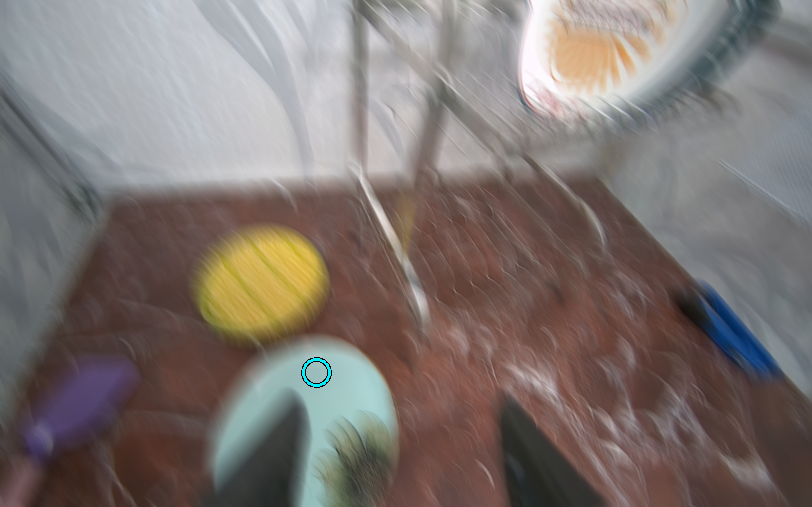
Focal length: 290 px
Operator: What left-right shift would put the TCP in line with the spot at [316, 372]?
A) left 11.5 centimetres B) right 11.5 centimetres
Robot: A) left 11.5 centimetres
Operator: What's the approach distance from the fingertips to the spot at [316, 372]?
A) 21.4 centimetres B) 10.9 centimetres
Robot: A) 21.4 centimetres
